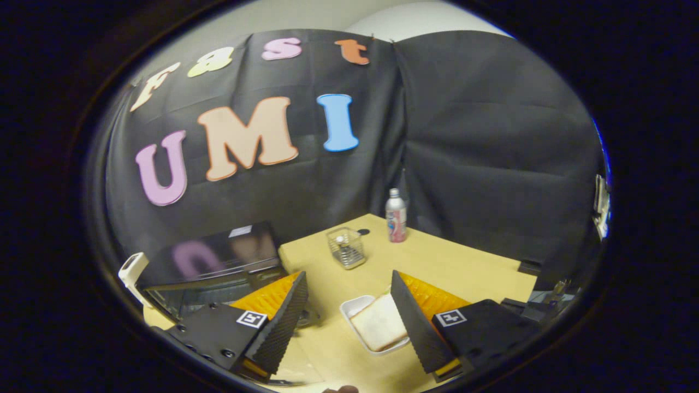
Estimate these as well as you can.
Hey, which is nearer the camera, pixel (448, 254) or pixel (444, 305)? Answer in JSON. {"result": "pixel (444, 305)"}
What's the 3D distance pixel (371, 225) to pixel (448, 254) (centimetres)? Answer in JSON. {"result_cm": 33.4}
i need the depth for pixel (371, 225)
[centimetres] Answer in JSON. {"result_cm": 69.4}
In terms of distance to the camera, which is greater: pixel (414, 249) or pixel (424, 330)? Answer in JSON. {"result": "pixel (414, 249)"}
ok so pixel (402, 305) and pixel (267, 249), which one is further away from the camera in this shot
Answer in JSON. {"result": "pixel (267, 249)"}
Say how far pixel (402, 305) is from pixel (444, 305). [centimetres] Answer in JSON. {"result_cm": 3.4}
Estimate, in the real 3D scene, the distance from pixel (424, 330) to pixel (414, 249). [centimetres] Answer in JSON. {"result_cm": 45.7}
